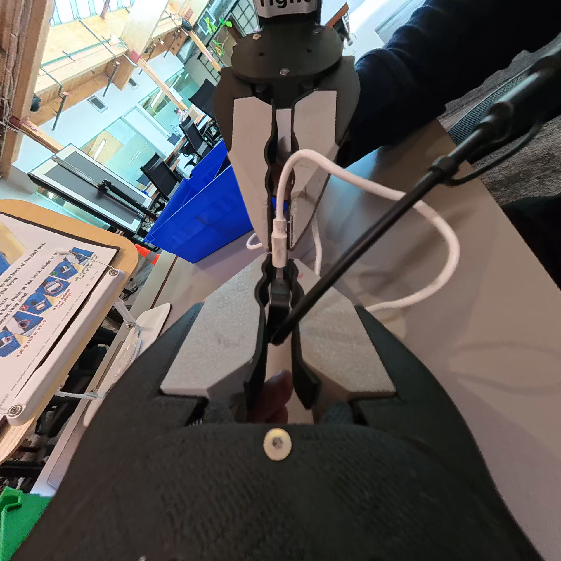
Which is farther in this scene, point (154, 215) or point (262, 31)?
point (154, 215)

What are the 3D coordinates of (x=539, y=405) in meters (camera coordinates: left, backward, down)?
(-0.116, -0.105, 0.056)

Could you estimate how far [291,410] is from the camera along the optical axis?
0.182 meters

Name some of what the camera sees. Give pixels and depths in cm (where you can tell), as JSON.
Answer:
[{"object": "white plug", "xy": [279, 240], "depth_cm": 11.8}, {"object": "round white cable", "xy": [425, 212]}, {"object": "blue bin", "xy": [209, 218], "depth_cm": 38.6}, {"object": "smooth grey table", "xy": [470, 318], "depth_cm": 13.9}, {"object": "smooth black cable", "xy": [364, 249]}, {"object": "narrow black plastic hub", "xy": [278, 299], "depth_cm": 10.9}]

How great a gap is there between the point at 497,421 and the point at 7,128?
7416 mm

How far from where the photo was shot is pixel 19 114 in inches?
168.09

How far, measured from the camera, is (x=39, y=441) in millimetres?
2869

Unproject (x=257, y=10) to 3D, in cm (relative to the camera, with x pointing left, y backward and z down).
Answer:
(1.5, -15.2, -17.5)

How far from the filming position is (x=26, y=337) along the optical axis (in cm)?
30.4

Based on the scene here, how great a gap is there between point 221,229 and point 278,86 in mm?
279

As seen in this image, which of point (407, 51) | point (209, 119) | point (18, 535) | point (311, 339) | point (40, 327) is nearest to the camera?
point (311, 339)

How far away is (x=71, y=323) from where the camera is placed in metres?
0.328

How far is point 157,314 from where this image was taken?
481 mm

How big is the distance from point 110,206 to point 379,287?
0.999 m

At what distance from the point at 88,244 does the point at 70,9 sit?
24.331 ft

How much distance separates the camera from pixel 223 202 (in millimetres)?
352

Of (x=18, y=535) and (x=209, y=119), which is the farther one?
(x=209, y=119)

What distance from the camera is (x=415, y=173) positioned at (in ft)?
0.749
